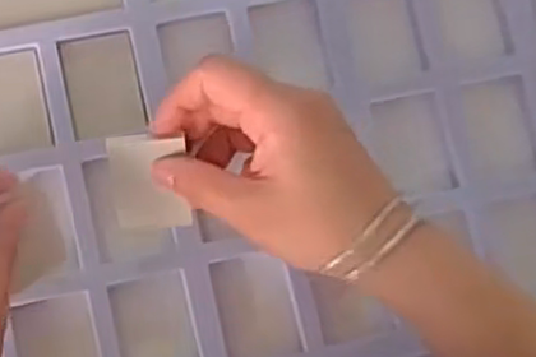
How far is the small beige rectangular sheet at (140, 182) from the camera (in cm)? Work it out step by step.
Edge pixels: (149, 136), (149, 230)
Actual span ≈ 4.6 cm
Apparent span = 230 - 136 = 94 px
Focal length ≈ 900 px
Depth = focal length · actual span / apparent span = 900 · 4.6 / 94 = 44.0 cm
